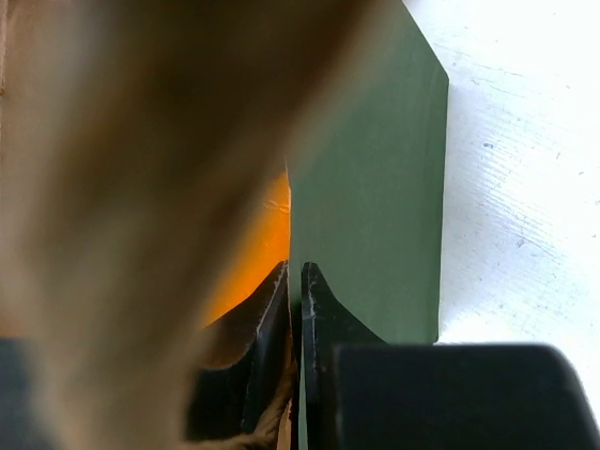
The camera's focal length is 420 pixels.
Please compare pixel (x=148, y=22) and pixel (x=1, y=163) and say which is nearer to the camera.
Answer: Pixel (x=1, y=163).
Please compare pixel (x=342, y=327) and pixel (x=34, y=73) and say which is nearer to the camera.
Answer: Pixel (x=342, y=327).
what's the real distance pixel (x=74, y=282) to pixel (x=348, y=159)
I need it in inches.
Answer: 5.2 in.
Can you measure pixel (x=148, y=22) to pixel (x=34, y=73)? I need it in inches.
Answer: 2.1 in.
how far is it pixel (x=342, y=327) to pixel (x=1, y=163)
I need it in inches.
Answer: 5.9 in.
